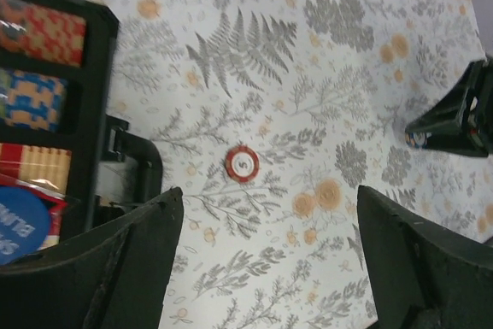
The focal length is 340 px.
Question: My fingers vs the blue chip at pixel (x=22, y=217): how far apart, left to right? (Unit: meters) No need to be exact. Reply in plain English.
Answer: To be in line with the blue chip at pixel (x=22, y=217), the fingertips should slide 0.15 m left.

Question: Quick check: fingertips to the blue chip at pixel (x=22, y=217), along the approach axis, how far? (Unit: meters) No need to be exact. Reply in plain English.
Answer: Measured along the approach axis, the fingertips are short of the blue chip at pixel (x=22, y=217) by 0.02 m.

Question: gap between jaw tips and the red chip at pixel (x=243, y=160)? (Unit: meters) No need to be exact. Reply in plain English.
Answer: From the end effector fingertips to the red chip at pixel (x=243, y=160) it is 0.22 m.

